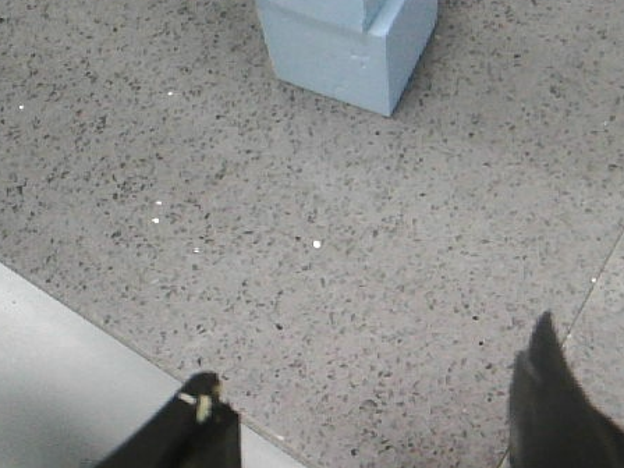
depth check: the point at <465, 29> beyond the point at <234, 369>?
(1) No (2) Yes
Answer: (2)
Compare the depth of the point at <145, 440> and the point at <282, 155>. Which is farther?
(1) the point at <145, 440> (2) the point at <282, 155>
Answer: (2)
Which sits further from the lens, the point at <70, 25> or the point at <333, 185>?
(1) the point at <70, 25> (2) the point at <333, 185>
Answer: (1)
